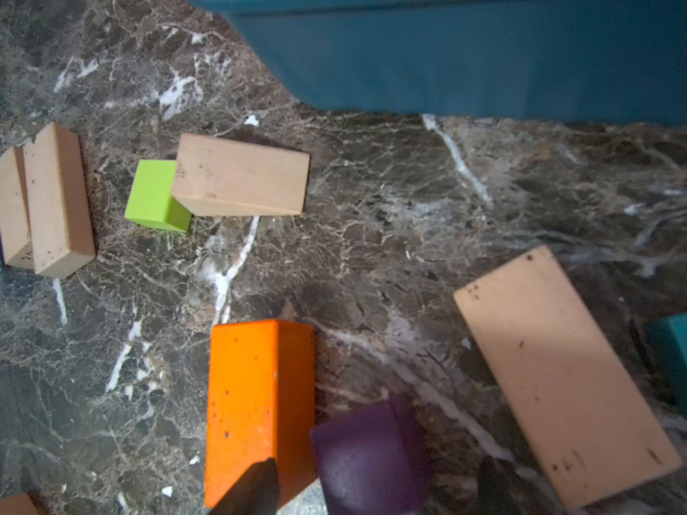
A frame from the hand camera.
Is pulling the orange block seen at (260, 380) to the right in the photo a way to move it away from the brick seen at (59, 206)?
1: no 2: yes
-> 2: yes
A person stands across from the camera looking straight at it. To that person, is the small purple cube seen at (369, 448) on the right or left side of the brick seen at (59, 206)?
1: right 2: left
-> 2: left
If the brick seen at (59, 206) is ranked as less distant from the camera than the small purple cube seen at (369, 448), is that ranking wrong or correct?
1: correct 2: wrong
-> 2: wrong
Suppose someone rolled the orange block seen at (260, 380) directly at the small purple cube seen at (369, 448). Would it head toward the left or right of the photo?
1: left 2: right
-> 2: right
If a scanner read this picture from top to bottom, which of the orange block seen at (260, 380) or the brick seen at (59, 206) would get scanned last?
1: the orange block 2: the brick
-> 1: the orange block
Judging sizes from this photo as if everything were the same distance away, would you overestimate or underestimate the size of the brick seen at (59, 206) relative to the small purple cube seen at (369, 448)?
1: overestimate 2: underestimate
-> 2: underestimate
